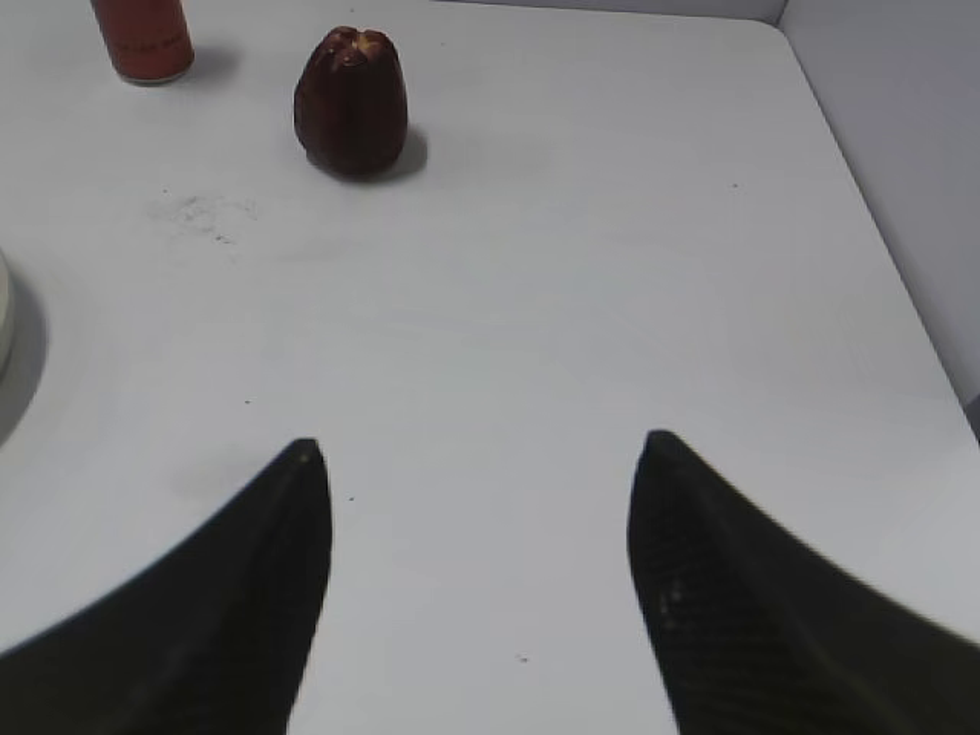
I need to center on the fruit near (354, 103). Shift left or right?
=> Left
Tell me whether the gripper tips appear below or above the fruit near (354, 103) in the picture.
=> Below
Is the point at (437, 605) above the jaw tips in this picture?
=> No
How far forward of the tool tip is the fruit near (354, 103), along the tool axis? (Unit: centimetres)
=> Around 37.8 cm
